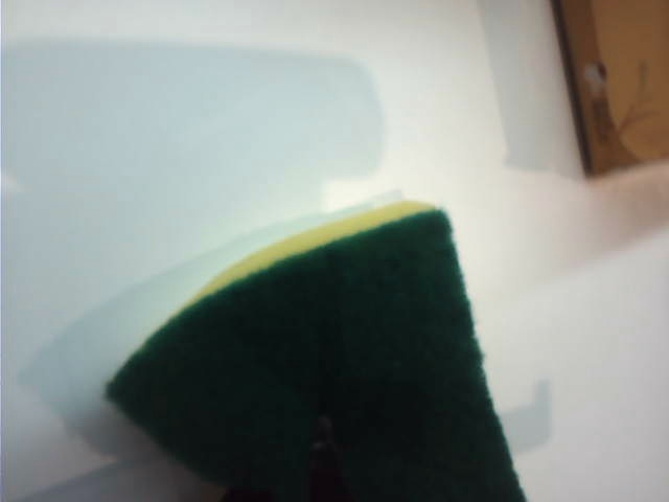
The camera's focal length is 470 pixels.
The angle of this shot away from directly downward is 24°.
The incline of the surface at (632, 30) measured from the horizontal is 88°.
